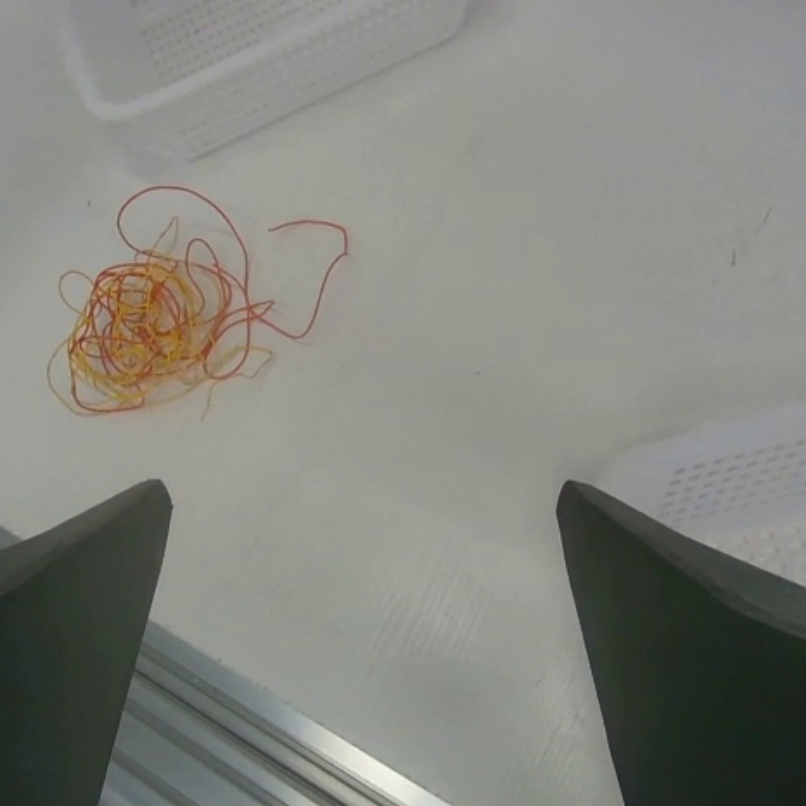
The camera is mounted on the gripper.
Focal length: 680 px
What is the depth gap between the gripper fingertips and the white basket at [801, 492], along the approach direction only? 14.5 cm.
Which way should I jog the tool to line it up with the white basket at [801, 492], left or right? Right.
